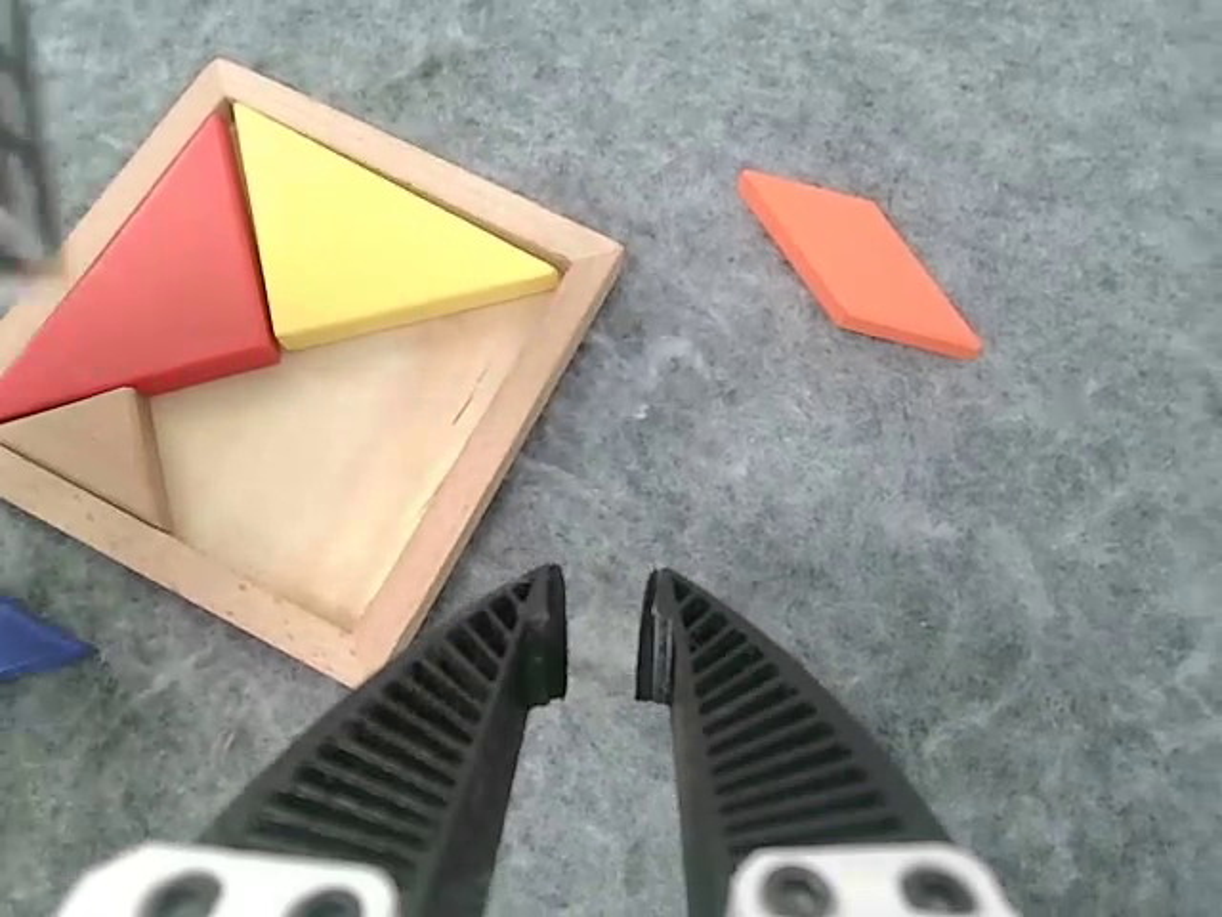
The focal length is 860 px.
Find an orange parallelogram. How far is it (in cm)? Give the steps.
Location: (860, 270)
Opposite edges: (814, 299), (899, 234)
Apparent size = √((899 - 814)² + (299 - 234)²) = 107 px
Actual size ≈ 2.9 cm
Distance = focal length × actual size / apparent size = 860 × 2.9 / 107 = 23.3 cm
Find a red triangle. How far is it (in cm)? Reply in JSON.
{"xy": [153, 304], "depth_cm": 20.8}
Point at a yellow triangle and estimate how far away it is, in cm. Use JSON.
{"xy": [361, 239], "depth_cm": 21.5}
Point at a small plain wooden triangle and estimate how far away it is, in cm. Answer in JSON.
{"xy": [86, 447], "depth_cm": 19.8}
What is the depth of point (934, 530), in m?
0.207
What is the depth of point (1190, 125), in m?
0.245
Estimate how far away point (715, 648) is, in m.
0.109
